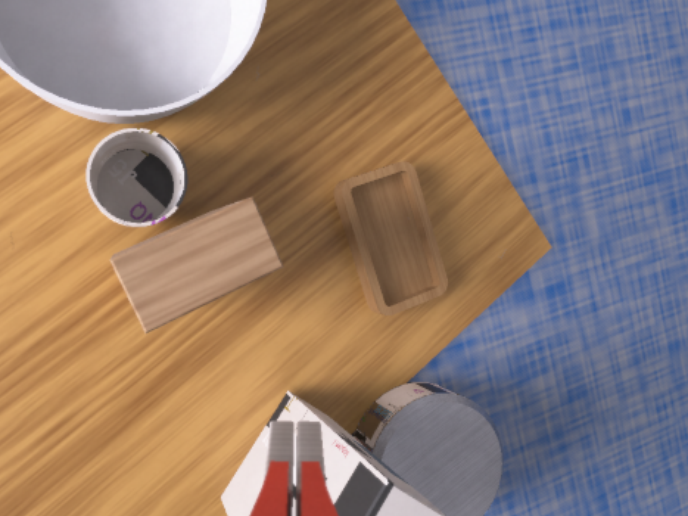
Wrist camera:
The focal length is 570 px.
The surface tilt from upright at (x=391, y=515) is 90 deg.
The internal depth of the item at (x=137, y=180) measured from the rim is 4.3 cm.
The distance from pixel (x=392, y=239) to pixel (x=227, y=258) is 15.1 cm.
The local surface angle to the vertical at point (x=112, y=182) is 90 deg.
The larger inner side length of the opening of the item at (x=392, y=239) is 7.1 cm.
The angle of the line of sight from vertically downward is 22 deg.
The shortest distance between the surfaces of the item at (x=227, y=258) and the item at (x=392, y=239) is 6.7 cm.
